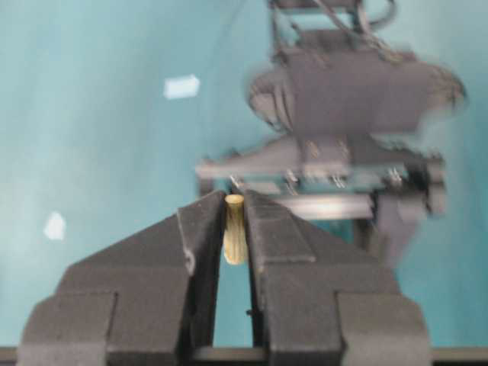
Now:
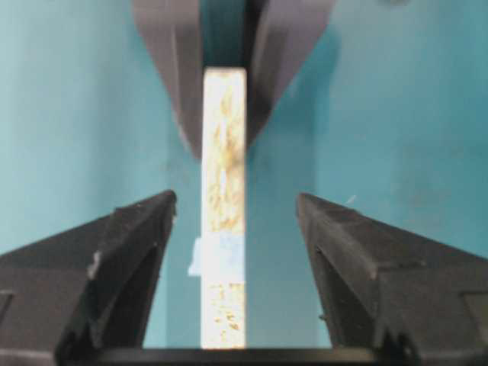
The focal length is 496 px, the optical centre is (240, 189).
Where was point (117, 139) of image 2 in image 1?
[228, 311]
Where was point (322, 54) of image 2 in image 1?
hidden
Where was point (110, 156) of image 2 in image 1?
[223, 324]
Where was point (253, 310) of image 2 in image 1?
out of view
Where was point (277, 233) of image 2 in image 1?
out of view
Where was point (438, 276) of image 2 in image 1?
on the gripper
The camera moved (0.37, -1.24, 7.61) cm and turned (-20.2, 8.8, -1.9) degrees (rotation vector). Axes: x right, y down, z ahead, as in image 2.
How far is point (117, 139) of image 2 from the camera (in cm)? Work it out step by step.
Match in image 1: (228, 311)
Lens distortion: small
Without the rotation = (228, 311) rotated by (20.2, -8.8, 1.9) degrees = (150, 132)
Disparity in x = 150 - 117 = 33 px
Pixels from centre = 150 - 240 = -90 px
Depth = (focal length * move right - pixels from centre * move ahead) / disparity = (496 * 0.37 - (-90) * 7.61) / 33 = (183.52 - (-684.9)) / 33 = 868.42 / 33 = 26.3 cm
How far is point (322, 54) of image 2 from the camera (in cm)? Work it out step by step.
Match in image 1: hidden, so can't triangulate
Depth: about 27.1 cm
